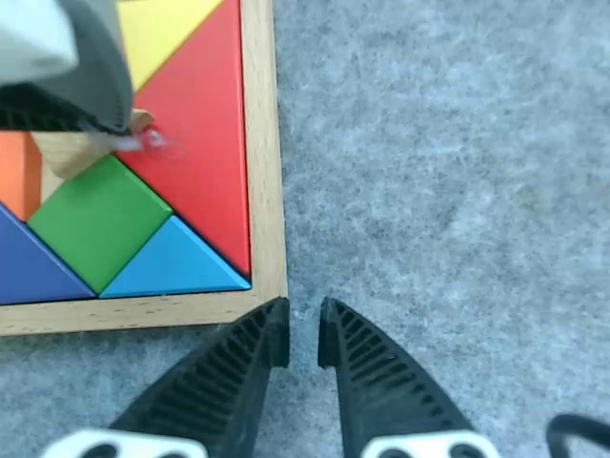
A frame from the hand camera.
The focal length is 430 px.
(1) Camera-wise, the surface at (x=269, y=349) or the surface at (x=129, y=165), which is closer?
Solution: surface at (x=269, y=349)
